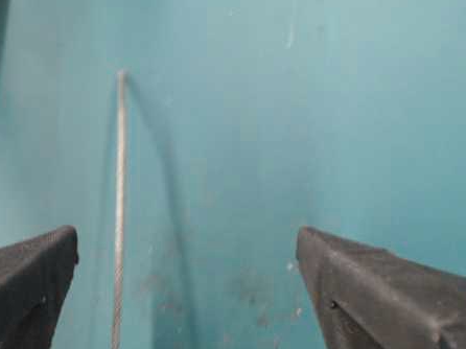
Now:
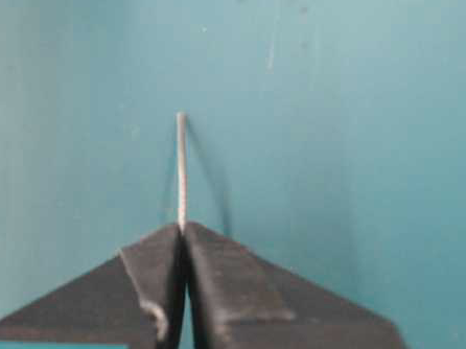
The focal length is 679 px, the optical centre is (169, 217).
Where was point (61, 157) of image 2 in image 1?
[103, 123]
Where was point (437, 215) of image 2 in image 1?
[437, 180]
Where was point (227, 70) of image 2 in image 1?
[251, 50]
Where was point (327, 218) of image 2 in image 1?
[339, 181]
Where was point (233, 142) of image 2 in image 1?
[256, 113]
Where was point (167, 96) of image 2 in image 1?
[198, 72]
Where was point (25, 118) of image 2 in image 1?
[71, 89]
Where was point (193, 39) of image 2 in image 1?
[221, 22]
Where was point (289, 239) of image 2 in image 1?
[305, 199]
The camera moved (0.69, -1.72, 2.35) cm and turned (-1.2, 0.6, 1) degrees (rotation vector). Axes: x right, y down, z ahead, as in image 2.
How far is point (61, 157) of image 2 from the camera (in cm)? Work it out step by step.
Match in image 1: (103, 123)
Lens distortion: small
Corrected for the turn = (103, 123) rotated by (1.2, -0.6, -1) degrees = (94, 110)
Disparity in y = 110 − 157 = -47 px
Pixels from centre = 110 − 217 = -107 px
Depth = (focal length × move down − pixels from centre × move ahead) / disparity = (679 × (-1.72) − (-107) × 2.35) / (-47) = (-1167.88 − (-251.45)) / (-47) = -916.43 / (-47) = 19.5 cm
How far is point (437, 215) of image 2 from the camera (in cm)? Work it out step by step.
Match in image 1: (437, 180)
Lens distortion: small
Corrected for the turn = (437, 180) rotated by (1.2, -0.6, -1) degrees = (428, 161)
Disparity in y = 161 − 215 = -54 px
Pixels from centre = 161 − 217 = -56 px
Depth = (focal length × move down − pixels from centre × move ahead) / disparity = (679 × (-1.72) − (-56) × 2.35) / (-54) = (-1167.88 − (-131.6)) / (-54) = -1036.28 / (-54) = 19.2 cm
